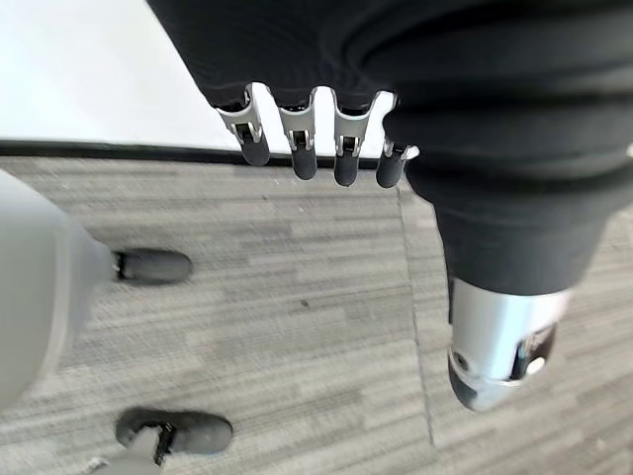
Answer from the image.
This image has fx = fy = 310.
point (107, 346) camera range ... 48.0 cm
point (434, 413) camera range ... 63.8 cm
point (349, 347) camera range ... 59.9 cm
